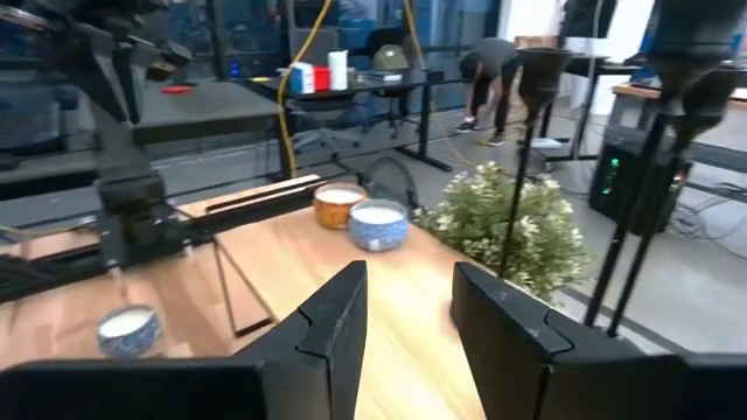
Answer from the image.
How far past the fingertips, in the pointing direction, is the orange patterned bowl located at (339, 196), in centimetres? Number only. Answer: 31.8
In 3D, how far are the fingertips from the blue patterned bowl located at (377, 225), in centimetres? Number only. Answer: 26.9
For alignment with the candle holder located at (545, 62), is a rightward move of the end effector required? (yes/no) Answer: Yes
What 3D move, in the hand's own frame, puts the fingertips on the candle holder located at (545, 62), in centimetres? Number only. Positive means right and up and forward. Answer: (8.2, 6.0, 13.3)
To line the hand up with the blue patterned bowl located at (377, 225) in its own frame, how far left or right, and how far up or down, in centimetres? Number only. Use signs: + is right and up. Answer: (-1.5, -9.1)
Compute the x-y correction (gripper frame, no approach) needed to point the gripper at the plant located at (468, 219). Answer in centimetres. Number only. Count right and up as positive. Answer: (8.0, -9.3)
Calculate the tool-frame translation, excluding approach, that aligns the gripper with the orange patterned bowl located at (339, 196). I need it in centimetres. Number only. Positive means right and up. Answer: (-6.0, -8.2)
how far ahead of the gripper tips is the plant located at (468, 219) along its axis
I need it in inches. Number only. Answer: 10.7
